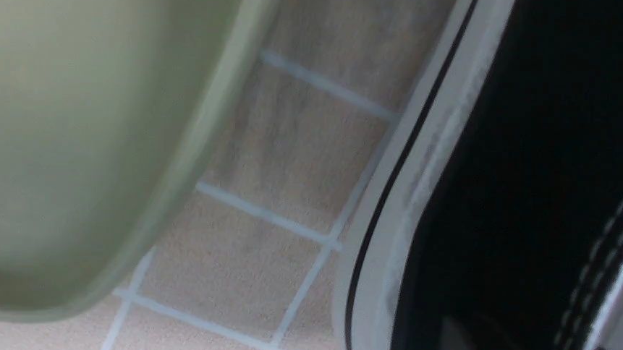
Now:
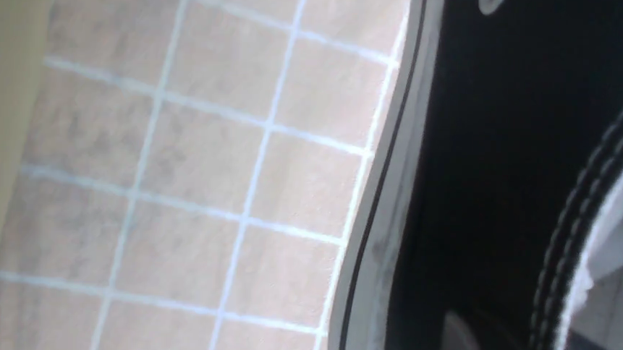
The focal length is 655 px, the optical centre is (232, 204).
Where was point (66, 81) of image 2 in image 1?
out of view
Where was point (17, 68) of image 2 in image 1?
out of view
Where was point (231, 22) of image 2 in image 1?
out of view
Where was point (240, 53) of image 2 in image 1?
out of view
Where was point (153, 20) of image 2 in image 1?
out of view
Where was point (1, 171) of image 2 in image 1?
out of view
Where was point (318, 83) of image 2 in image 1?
out of view
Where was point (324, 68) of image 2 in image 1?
out of view
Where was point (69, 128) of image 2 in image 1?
out of view
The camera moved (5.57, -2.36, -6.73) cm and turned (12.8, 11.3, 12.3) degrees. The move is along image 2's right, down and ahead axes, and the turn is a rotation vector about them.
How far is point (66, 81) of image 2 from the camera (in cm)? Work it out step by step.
Same point in image 1: out of view, so can't triangulate
Depth ≈ 24.8 cm
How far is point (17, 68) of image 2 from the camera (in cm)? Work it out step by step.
Same point in image 1: out of view, so can't triangulate
Depth ≈ 20.8 cm
